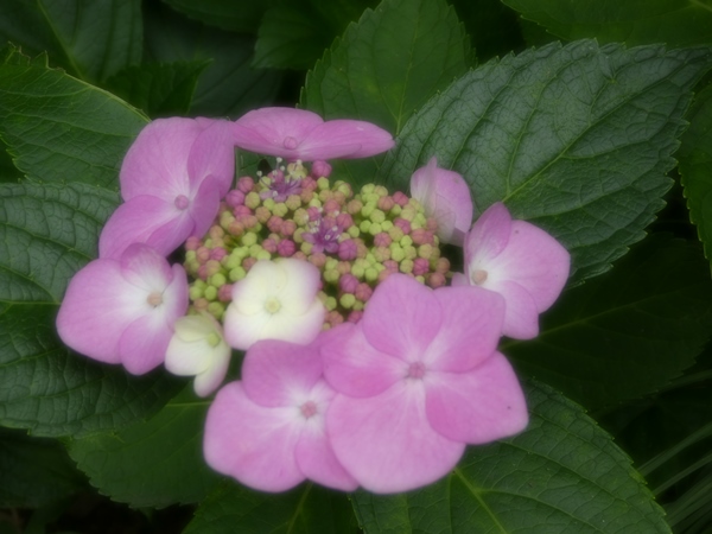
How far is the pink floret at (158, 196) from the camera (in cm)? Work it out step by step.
Endpoints: (207, 118), (165, 257)
True size ≈ 4.2 cm
Size in pixels = √((207 - 165)² + (257 - 118)²) = 145 px
Focal length ≈ 1520 px
Depth = focal length × true size / size in pixels = 1520 × 4.2 / 145 = 44.0 cm
